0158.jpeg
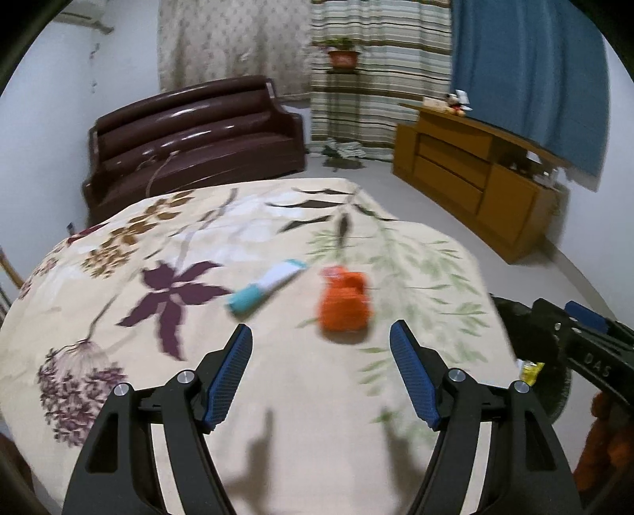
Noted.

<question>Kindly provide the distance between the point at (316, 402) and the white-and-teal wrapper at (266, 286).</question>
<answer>approximately 10.9 cm</answer>
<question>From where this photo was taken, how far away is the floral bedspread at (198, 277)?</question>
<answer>approximately 23.2 cm</answer>
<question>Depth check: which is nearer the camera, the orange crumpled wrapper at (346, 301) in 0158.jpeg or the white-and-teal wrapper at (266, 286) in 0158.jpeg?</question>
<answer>the orange crumpled wrapper</answer>
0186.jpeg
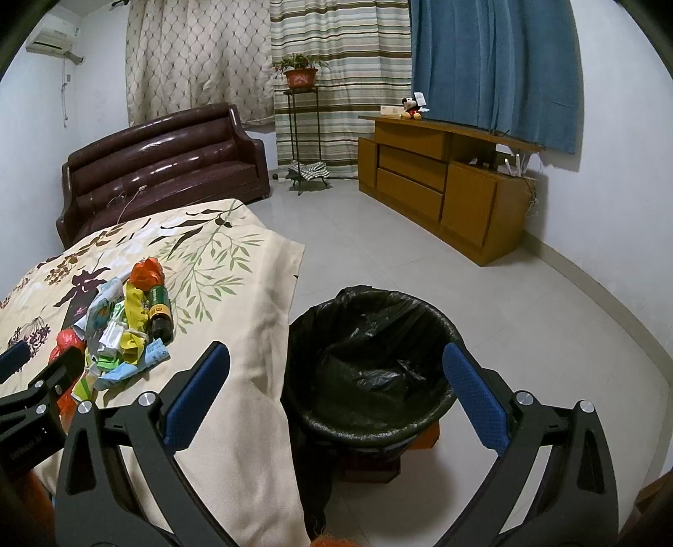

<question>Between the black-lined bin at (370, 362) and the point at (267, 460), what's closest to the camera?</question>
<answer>the point at (267, 460)</answer>
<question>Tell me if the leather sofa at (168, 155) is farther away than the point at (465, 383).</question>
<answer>yes</answer>
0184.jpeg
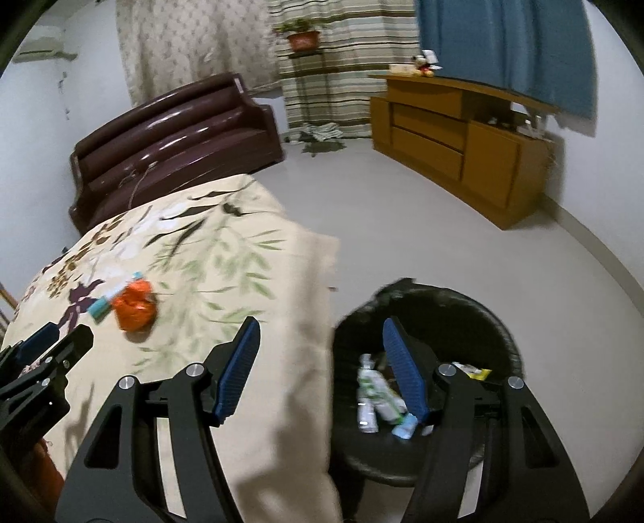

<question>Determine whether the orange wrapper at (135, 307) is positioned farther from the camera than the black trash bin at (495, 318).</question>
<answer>no</answer>
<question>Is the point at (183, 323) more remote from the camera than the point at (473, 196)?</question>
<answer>no</answer>
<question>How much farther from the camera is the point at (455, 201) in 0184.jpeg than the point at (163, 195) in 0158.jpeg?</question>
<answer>82.3 cm</answer>
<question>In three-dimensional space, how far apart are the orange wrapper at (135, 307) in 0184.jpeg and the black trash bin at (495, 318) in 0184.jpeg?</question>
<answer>approximately 39.1 cm</answer>
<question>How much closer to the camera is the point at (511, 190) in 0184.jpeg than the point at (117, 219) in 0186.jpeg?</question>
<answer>46.2 cm</answer>
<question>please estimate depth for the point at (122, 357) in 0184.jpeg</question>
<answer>approximately 16.4 cm</answer>
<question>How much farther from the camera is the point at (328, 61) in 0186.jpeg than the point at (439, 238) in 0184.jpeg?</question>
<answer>75.6 cm</answer>
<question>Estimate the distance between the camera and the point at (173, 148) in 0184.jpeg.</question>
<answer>approximately 175.2 cm</answer>
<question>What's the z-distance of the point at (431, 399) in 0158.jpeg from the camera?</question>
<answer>approximately 6.4 cm</answer>
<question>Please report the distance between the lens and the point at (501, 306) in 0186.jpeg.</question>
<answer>approximately 101.0 cm</answer>
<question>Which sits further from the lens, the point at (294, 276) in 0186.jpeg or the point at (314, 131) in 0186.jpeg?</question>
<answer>the point at (314, 131) in 0186.jpeg</answer>
